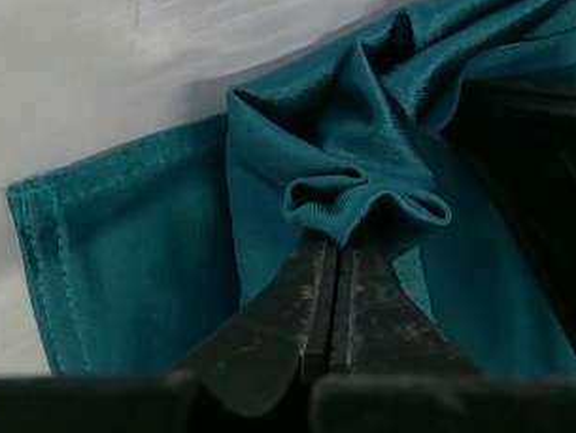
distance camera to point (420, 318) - 0.094 meters
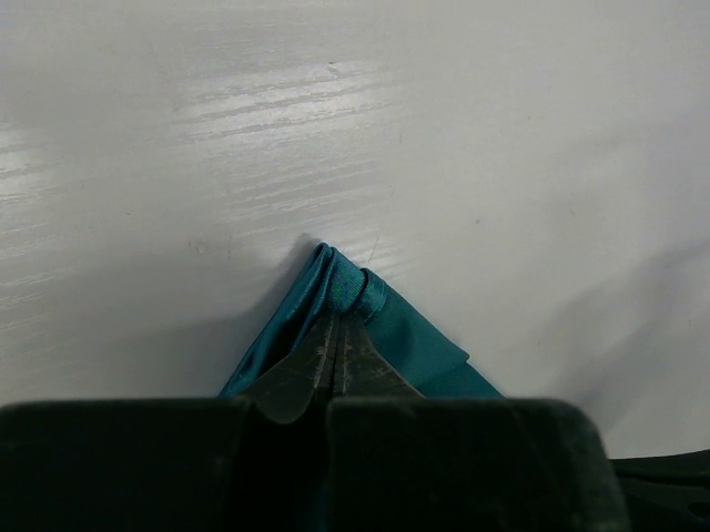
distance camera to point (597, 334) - 0.249 meters
